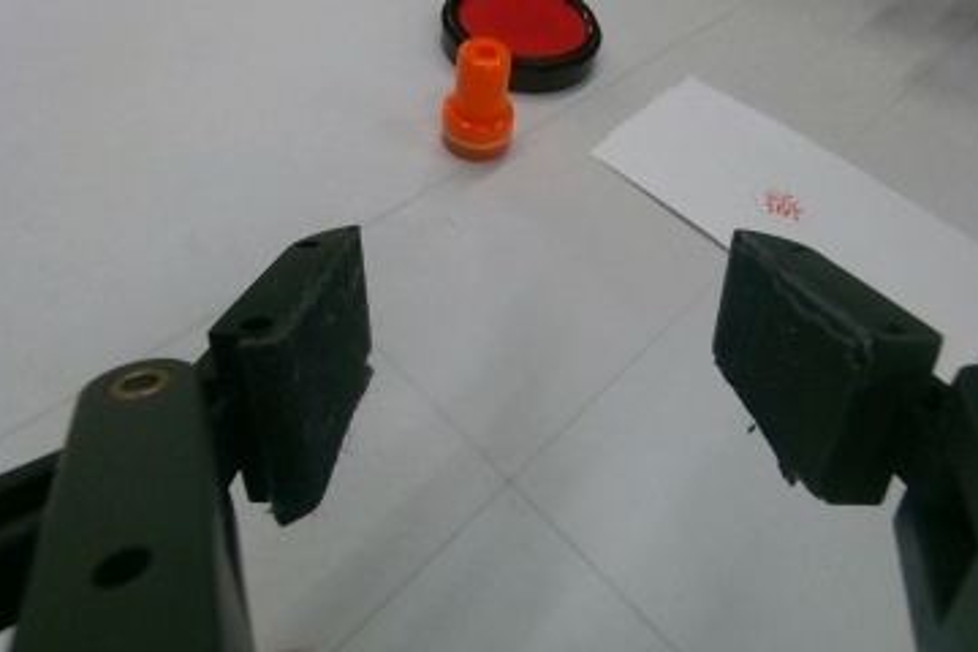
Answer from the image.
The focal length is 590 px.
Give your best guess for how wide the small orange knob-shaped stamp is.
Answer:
0.022 m.
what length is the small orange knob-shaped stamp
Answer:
0.039 m.
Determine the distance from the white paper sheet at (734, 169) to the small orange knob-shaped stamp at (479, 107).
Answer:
0.106 m.
